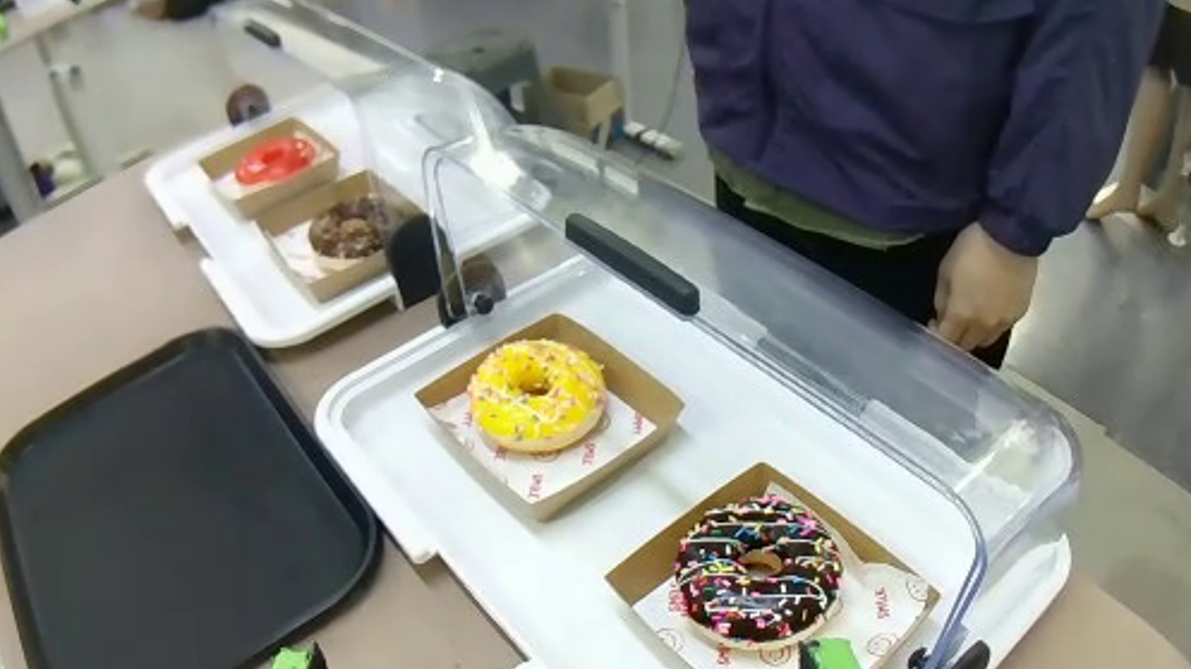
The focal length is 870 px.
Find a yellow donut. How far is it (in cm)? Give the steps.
Pixel: (535, 394)
Edges: (470, 396), (605, 396)
Size in the image = 605 - 470 = 135 px
Real size ≈ 9.1 cm
Depth = focal length * real size / size in the image = 870 * 9.1 / 135 = 58.6 cm
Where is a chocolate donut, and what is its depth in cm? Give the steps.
Pixel: (758, 569)
Edges: (681, 594), (837, 553)
Size in the image = sqrt((837 - 681)^2 + (594 - 553)^2) = 161 px
Real size ≈ 9.0 cm
Depth = focal length * real size / size in the image = 870 * 9.0 / 161 = 48.6 cm
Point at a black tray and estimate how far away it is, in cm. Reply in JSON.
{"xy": [178, 526], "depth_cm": 56.1}
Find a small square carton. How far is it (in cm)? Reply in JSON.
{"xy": [248, 197], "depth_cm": 82.8}
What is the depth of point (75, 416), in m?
0.655
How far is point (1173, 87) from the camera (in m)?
1.949
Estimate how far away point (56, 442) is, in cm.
63.5
